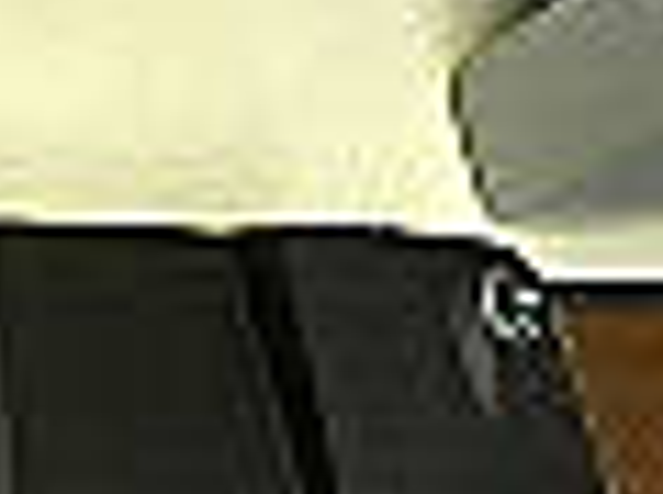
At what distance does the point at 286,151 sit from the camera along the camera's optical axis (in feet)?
3.437

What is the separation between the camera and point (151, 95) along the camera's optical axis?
971 millimetres

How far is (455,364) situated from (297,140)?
1.458ft

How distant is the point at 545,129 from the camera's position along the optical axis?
1108 millimetres

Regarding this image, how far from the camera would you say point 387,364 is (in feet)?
2.092

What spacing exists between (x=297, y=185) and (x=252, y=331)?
0.424 m

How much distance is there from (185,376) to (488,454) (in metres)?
0.203

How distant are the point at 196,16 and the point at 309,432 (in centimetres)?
56.5

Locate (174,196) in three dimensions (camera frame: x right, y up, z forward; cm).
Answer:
(-14.8, 4.8, 95.3)

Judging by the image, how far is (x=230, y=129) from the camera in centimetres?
101.3

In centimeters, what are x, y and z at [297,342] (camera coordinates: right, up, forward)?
(-2.1, -5.7, 61.3)

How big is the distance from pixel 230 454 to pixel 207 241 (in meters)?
0.147

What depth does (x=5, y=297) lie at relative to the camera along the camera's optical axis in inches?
21.71

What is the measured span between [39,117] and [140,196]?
0.379 ft

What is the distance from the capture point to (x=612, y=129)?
1053mm

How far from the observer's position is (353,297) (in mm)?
645

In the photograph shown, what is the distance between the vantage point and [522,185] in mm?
1131

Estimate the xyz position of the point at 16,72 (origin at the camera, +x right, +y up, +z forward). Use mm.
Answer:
(-281, 157, 893)
